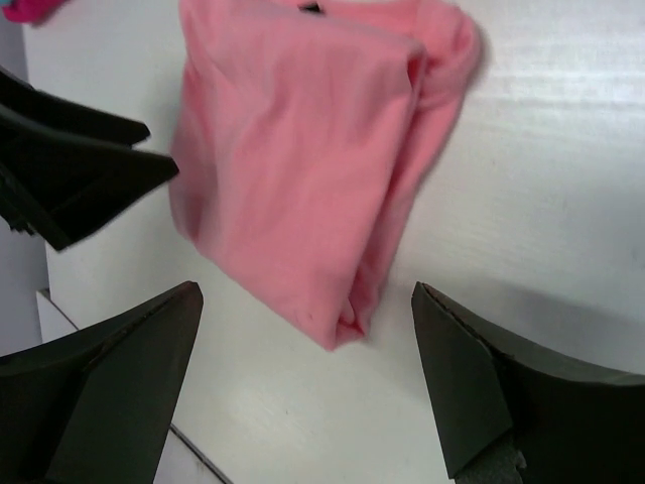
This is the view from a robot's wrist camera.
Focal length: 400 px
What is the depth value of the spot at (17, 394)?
It's about 6.0 centimeters away.
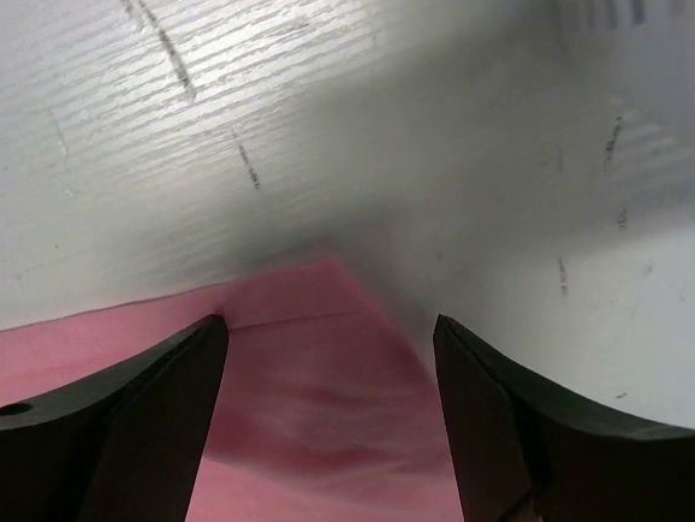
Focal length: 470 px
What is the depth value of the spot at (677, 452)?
It's about 4.3 centimeters away.
